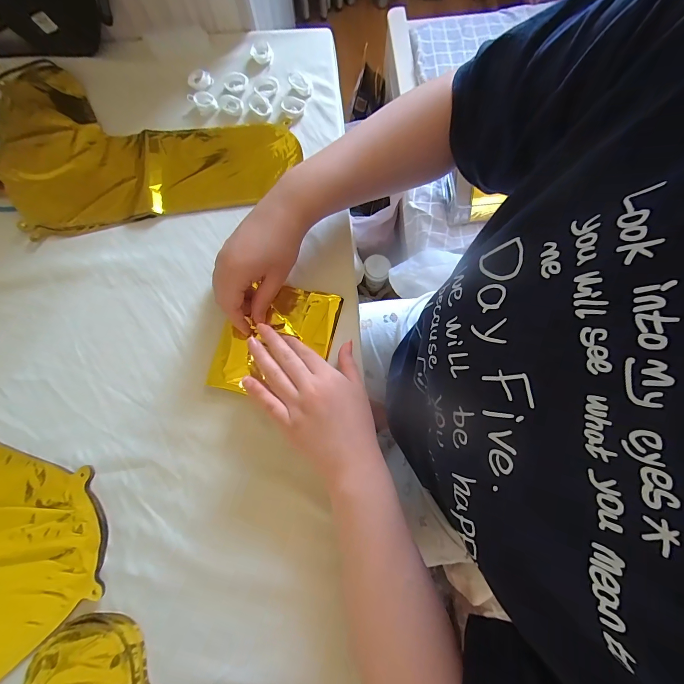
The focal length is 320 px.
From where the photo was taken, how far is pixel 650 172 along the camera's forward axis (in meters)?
0.167

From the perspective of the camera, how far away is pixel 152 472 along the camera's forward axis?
340 millimetres

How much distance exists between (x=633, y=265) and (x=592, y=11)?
0.595ft

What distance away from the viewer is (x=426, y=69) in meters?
0.898

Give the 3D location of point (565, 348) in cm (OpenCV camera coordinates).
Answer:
(14.1, 0.4, 20.4)

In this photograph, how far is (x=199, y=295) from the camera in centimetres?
38.1

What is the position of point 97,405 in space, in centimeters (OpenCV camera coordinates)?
(-26.9, 7.0, 35.6)

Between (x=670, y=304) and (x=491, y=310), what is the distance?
4.25 inches

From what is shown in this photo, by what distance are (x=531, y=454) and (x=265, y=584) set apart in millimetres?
275

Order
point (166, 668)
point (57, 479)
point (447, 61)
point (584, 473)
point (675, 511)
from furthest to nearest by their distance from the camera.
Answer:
point (447, 61), point (57, 479), point (166, 668), point (584, 473), point (675, 511)

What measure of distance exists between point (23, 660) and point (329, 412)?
0.373 metres

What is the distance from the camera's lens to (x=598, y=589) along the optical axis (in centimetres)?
17.4

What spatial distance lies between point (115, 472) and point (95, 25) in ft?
1.893

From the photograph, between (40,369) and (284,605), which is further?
(40,369)

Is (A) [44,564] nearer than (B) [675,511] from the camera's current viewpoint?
No

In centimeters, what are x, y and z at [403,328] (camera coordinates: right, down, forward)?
(10.9, -2.4, 57.0)

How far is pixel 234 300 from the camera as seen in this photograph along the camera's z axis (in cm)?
32.7

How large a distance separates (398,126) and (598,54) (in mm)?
157

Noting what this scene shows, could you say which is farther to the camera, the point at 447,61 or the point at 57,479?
the point at 447,61

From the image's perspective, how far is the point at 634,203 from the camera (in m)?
0.170

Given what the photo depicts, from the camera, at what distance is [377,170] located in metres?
0.329

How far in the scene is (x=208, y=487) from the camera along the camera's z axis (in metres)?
0.334

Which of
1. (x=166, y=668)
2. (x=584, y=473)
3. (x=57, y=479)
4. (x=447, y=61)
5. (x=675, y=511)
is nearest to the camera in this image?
(x=675, y=511)
